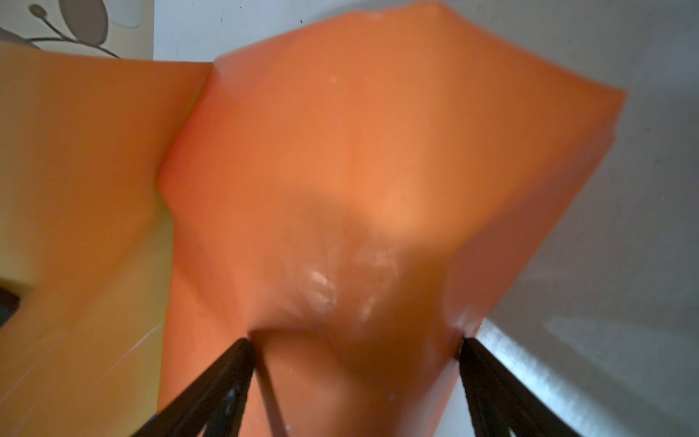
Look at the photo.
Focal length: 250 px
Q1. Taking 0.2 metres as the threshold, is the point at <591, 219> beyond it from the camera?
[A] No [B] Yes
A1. [A]

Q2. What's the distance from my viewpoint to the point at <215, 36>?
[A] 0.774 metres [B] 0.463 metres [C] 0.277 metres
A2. [C]

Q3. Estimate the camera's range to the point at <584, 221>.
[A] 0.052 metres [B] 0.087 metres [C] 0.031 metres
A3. [B]

